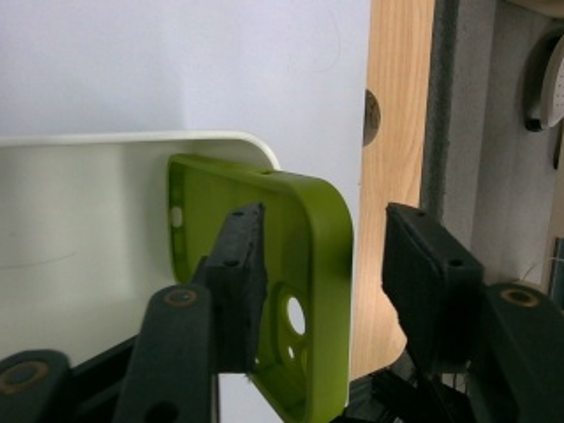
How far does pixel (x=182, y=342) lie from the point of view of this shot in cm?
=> About 5.7 cm from the camera.
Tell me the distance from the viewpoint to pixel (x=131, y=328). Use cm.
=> Roughly 22.6 cm from the viewpoint.
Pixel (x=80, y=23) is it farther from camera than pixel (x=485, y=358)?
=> Yes
